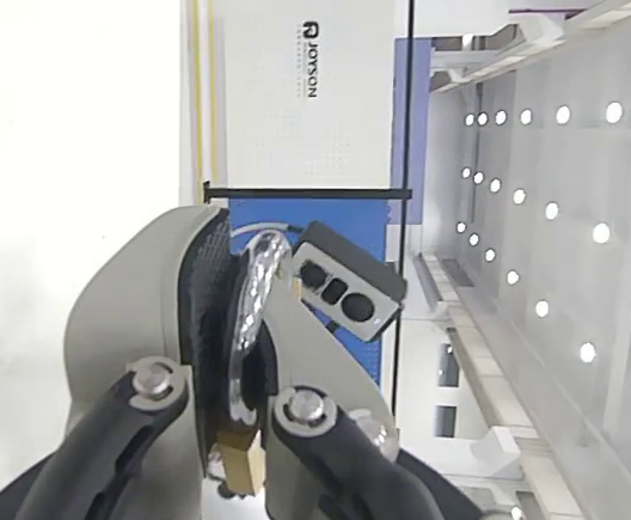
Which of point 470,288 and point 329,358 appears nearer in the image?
point 329,358

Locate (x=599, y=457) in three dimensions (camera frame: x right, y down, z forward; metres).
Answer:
(2.632, 1.836, 5.569)

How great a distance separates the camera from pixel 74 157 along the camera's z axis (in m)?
0.441

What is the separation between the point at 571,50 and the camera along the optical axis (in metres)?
6.165

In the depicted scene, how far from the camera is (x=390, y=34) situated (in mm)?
2982

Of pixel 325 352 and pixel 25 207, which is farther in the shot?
pixel 25 207

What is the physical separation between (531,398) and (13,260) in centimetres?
685.7

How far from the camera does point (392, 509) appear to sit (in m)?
0.075

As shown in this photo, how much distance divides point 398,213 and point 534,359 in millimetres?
4021

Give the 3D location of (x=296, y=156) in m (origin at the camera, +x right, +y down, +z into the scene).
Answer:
(-0.105, -0.580, 3.207)

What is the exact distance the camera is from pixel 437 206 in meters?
7.160

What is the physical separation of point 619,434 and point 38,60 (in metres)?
6.040

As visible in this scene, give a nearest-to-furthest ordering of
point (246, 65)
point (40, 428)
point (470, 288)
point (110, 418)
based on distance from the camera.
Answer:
1. point (110, 418)
2. point (40, 428)
3. point (246, 65)
4. point (470, 288)

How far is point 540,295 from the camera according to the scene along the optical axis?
21.910 feet

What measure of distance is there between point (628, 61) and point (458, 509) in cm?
626.1

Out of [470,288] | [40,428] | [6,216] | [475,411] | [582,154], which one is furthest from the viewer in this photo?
[470,288]

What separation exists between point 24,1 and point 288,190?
115.13 inches

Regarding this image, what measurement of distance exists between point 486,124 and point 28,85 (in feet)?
23.026

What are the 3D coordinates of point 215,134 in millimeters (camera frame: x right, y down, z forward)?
(-570, -720, 3238)

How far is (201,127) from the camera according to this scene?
3.201 meters

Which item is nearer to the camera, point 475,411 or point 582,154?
point 582,154

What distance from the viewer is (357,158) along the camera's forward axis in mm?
3167

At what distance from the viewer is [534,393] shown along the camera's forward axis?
653.7 centimetres
